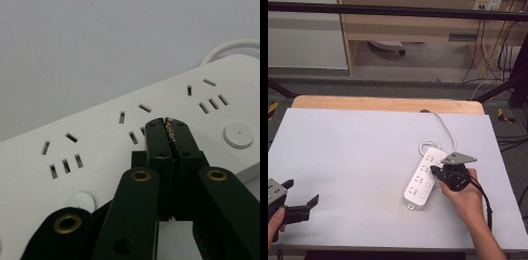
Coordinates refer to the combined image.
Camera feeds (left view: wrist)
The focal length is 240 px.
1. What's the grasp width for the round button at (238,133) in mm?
About 15 mm.
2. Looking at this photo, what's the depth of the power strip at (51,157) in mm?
About 115 mm.
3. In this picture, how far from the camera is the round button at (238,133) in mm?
About 118 mm.
